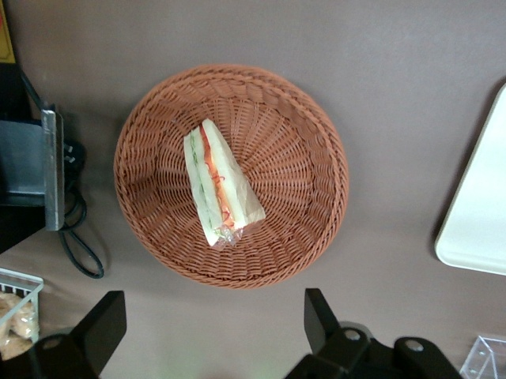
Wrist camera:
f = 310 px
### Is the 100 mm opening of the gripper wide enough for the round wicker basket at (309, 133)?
no

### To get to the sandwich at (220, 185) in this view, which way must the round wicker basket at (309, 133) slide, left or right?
left

